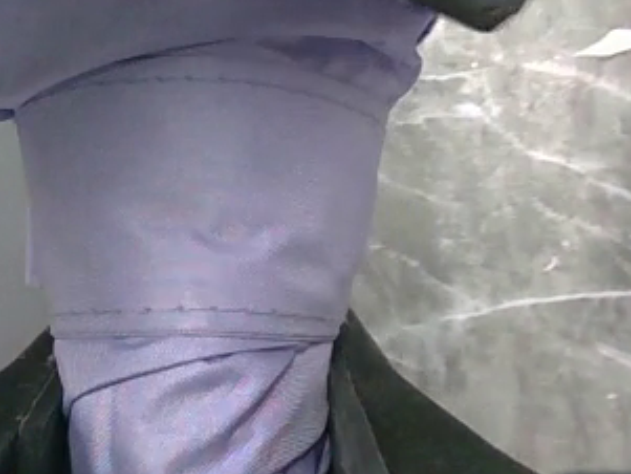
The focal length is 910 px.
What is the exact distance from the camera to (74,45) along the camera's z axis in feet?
0.33

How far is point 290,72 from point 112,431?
4.4 centimetres

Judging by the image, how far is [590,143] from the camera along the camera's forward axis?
11.96 inches

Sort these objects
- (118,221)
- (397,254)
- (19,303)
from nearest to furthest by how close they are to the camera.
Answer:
(118,221), (397,254), (19,303)

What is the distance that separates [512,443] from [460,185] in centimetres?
9.0

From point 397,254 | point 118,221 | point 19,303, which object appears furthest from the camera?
point 19,303

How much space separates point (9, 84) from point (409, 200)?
0.24 meters

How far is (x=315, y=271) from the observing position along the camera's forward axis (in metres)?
0.10

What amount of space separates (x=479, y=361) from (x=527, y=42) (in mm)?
111

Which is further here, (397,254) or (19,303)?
(19,303)

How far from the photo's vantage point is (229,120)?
0.326 ft

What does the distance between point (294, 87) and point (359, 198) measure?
16mm

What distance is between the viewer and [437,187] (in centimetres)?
33.2

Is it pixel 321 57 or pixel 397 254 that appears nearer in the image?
pixel 321 57

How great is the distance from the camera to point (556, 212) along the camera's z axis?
12.18 inches

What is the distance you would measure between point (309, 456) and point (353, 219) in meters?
0.03

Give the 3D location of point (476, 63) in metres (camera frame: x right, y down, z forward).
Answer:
(0.057, -0.061, 0.325)

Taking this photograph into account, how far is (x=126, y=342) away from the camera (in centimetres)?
9.9

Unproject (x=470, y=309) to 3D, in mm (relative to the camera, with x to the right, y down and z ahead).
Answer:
(53, 25, 324)

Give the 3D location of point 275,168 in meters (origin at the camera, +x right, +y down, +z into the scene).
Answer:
(-0.005, -0.008, 0.101)

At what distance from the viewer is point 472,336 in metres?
0.32

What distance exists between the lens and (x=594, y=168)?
0.30m
